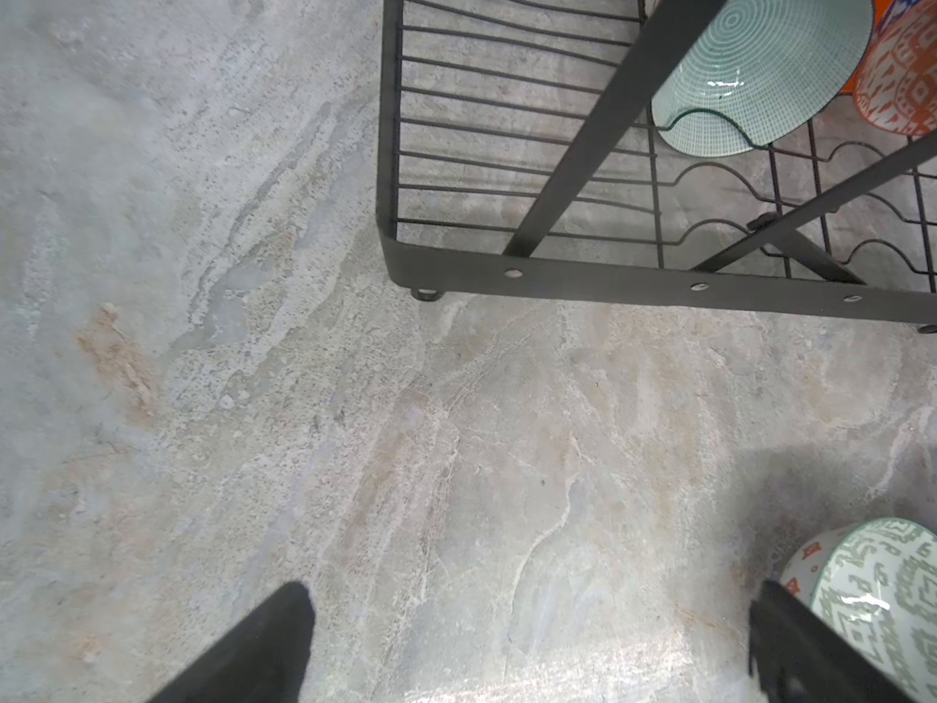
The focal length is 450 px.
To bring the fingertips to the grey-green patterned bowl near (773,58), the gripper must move one hundred forty-eight millimetres to the right, one hundred nine millimetres up and two hundred forty-nine millimetres forward.
